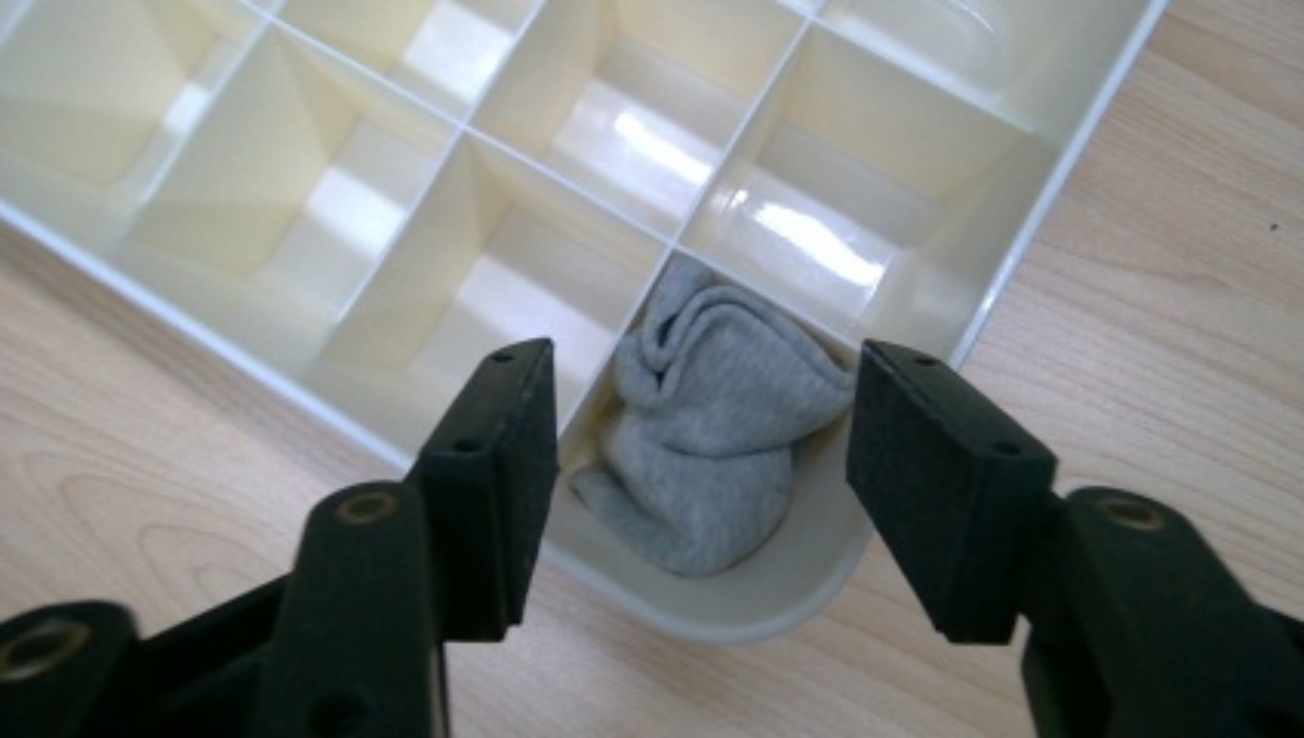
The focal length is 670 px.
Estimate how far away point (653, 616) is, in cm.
11.4
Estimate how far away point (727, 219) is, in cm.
19.8
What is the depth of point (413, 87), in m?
0.21
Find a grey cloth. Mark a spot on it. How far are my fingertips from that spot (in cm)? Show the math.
Where the fingertips would meet: at (703, 407), depth ~ 11.2 cm
Grey cloth: at (730, 385), depth ~ 15.1 cm
Ahead = object depth - fingertip depth = 15.1 - 11.2 = 3.9 cm
Right of the fingertips ~ 0.9 cm
Down from the fingertips ~ -0.3 cm
Total distance = sqrt(ahead**2 + right**2 + down**2) = sqrt(3.9**2 + 0.9**2 + (-0.3)**2) = 4.0 cm
